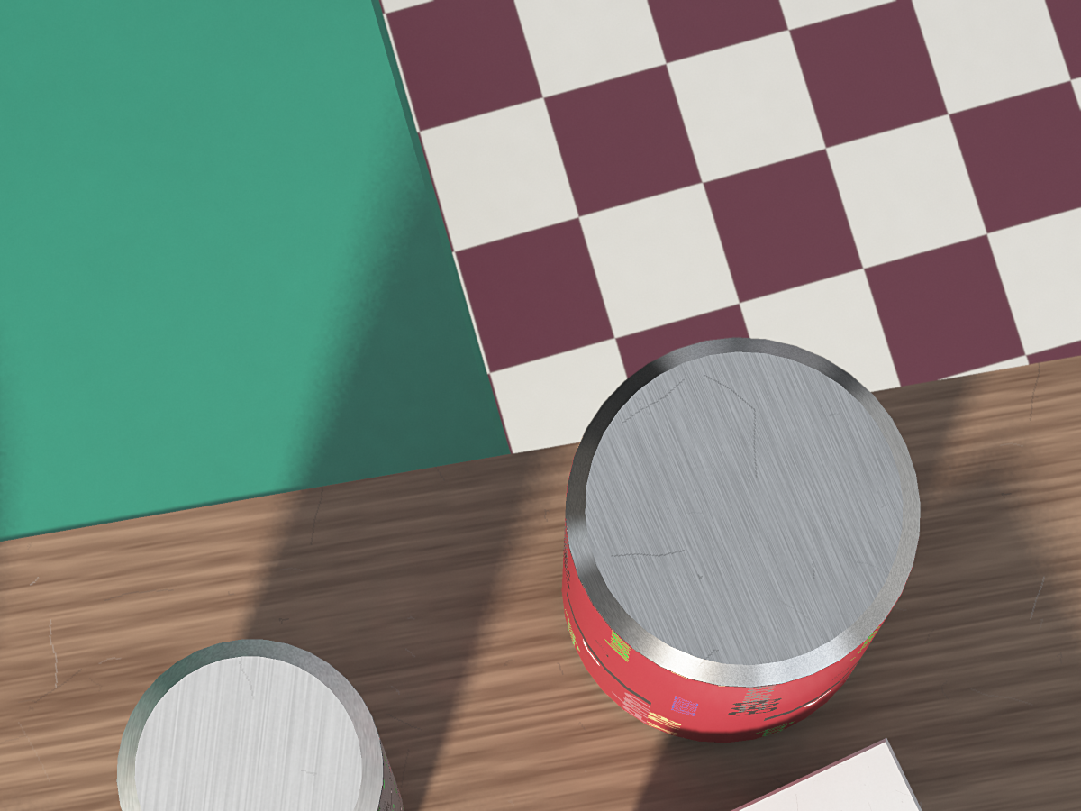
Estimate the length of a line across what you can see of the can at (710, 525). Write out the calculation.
Physical size ≈ 7.3 cm
Edge pixels: (580, 442), (877, 631)
Apparent size = sqrt((877 - 580)^2 + (631 - 442)^2) = 352 px
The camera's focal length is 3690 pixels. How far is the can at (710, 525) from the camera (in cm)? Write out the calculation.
Distance = focal length * physical size / apparent size = 3690 * 7.3 / 352 = 76.5 cm
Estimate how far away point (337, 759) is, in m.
0.73
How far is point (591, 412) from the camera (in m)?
1.68
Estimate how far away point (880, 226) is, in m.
1.70
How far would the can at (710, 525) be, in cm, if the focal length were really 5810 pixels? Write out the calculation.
Distance = focal length * physical size / apparent size = 5810 * 7.3 / 352 = 120.5 cm
